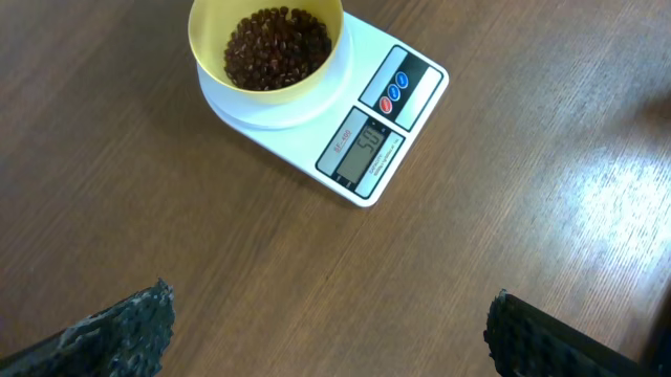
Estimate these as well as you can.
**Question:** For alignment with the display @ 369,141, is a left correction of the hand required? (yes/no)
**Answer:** No.

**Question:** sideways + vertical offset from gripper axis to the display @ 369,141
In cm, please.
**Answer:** Move 3.0 cm right and 2.4 cm down.

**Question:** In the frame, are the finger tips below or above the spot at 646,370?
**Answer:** The finger tips appear above the spot at 646,370 in the frame.

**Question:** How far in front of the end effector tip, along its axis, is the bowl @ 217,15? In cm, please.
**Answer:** Looks like 24.6 cm.

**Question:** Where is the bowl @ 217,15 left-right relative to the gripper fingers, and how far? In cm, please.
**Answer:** Probably 9.9 cm left.

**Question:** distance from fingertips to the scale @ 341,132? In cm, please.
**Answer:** About 22.5 cm from the scale @ 341,132.

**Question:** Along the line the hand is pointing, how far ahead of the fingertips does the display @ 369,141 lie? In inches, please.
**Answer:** 8.7 in ahead.

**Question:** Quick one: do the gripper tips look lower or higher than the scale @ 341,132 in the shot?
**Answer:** The gripper tips are lower in the shot.

